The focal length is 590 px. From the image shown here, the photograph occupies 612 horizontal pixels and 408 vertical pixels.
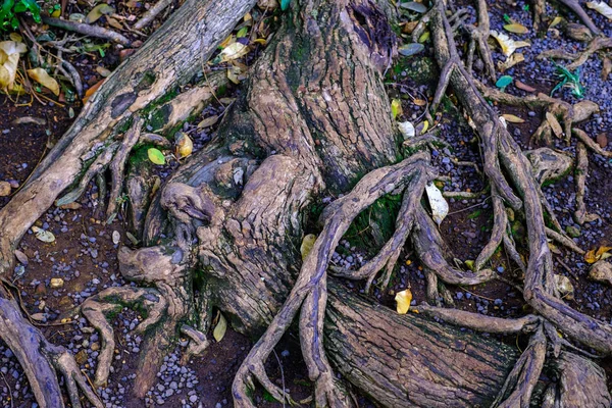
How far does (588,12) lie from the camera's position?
18.3 ft

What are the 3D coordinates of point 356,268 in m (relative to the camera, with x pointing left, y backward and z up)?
(-0.32, -3.75, -0.41)

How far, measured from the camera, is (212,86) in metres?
4.53

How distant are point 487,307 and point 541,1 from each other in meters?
3.18

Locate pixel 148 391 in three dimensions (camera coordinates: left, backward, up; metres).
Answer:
(0.92, -3.45, -1.09)

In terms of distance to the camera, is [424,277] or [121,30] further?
[121,30]

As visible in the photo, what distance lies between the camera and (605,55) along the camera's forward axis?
530cm

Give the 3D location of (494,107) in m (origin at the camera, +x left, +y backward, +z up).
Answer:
(-1.53, -4.80, 0.78)

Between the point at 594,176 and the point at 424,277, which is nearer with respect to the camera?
the point at 424,277

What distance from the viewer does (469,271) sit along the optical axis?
3768 millimetres

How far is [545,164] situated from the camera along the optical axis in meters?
4.35

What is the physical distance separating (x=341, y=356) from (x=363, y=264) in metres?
0.60

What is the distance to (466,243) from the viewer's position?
4.04 m

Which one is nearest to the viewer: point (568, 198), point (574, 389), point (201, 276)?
point (574, 389)

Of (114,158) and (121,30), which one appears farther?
(121,30)

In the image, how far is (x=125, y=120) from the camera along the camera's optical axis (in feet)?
13.6

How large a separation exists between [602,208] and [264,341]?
270 cm

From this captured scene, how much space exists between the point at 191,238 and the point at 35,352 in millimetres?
1066

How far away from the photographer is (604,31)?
5.50 m

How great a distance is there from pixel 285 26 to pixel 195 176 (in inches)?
58.4

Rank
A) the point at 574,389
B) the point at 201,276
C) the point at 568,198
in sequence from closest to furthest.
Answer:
1. the point at 574,389
2. the point at 201,276
3. the point at 568,198

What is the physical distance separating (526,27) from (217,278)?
3732 millimetres

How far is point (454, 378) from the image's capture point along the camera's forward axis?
3242 millimetres
